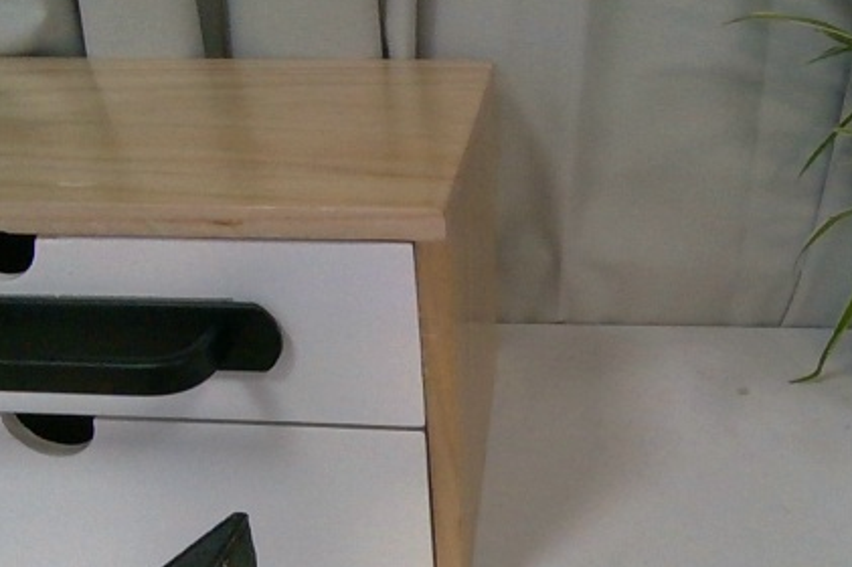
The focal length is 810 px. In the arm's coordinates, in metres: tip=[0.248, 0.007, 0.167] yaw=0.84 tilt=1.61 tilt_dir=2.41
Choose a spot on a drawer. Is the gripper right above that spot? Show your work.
Drawer: at (343, 312)
Where the gripper would land: below the picture
Gap right in the picture ~ -0.068 m
Gap up in the picture ~ 0.189 m
Picture right, in the arm's axes = (cos(yaw), sin(yaw)) = (cos(0.84), sin(0.84)) = (0.667, 0.745)
Picture up, in the arm's axes = (-sin(yaw), cos(yaw)) = (-0.745, 0.667)
Move = gap right * picture right + gap up * picture up = -0.068 * (0.667, 0.745) + 0.189 * (-0.745, 0.667) = (-0.186, 0.075) m
New position = tip + move = (0.248, 0.007) + (-0.186, 0.075) = (0.062, 0.082) m
Length of the move = sqrt((-0.186)**2 + 0.075**2) = 0.201 m
Lined up (within 0.02 m)? 0.201 >= 0.02, so no
